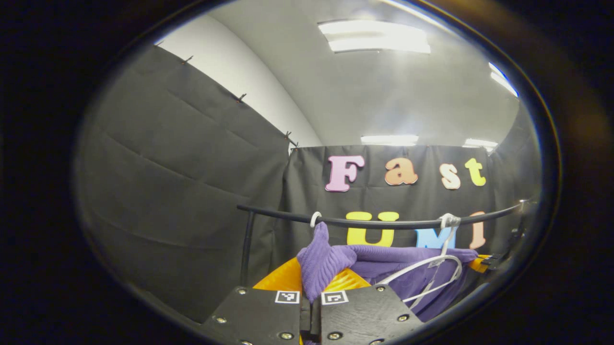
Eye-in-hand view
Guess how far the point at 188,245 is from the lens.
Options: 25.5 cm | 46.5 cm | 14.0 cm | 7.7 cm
46.5 cm
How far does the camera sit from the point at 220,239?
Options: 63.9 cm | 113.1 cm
63.9 cm
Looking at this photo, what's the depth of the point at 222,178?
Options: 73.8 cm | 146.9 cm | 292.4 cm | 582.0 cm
73.8 cm
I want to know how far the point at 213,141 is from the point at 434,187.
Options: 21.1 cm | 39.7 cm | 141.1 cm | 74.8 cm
141.1 cm
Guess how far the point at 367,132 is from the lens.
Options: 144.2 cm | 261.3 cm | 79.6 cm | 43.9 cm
261.3 cm
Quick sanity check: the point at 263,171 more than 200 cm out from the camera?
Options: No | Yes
No
